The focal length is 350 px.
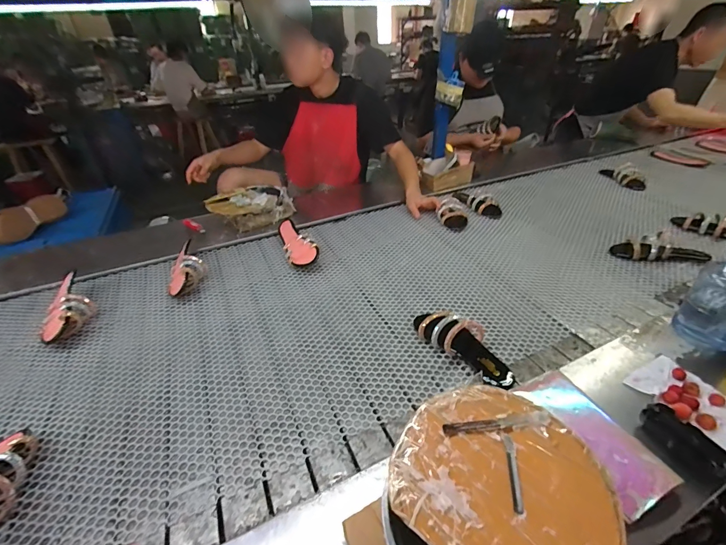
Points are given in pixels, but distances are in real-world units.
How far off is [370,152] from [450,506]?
1397 millimetres

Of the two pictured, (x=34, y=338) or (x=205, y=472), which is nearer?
(x=205, y=472)

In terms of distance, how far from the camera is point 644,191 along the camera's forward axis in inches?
50.53

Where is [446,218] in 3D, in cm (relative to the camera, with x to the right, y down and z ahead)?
(28.0, -17.9, 115.4)

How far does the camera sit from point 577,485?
390 millimetres

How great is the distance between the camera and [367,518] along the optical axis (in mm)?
430

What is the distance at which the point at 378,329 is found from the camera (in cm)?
76.4

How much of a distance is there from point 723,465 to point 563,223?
2.676 ft

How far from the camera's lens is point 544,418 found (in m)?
0.452

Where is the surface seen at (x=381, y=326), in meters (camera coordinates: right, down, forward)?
(0.041, 0.120, 0.773)

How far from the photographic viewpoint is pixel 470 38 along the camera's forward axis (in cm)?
153.3

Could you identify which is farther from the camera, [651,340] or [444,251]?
[444,251]

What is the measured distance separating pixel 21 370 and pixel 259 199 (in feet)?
2.317

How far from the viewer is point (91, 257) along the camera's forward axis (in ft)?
3.446

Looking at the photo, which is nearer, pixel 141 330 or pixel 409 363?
pixel 409 363

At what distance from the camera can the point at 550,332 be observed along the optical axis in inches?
28.83

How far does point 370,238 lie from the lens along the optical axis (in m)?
1.092

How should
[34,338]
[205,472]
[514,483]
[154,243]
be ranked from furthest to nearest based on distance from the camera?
[154,243], [34,338], [205,472], [514,483]

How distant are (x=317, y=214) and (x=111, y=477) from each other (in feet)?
2.958

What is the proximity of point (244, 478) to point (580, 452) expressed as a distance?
0.462 meters

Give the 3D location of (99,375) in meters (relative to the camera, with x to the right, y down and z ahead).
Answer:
(-0.515, 0.202, 0.685)

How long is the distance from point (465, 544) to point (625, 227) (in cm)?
111.8

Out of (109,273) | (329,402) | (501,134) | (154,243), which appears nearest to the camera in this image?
(329,402)
